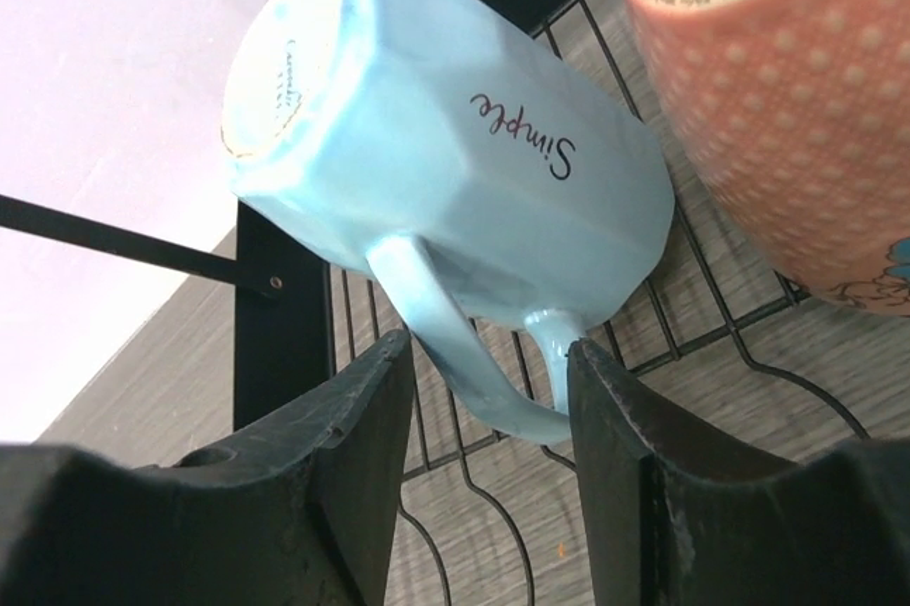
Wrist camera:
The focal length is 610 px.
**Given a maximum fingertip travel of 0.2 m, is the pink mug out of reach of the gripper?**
no

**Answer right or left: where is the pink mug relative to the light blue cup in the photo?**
right

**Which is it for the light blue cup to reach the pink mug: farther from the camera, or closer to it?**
closer

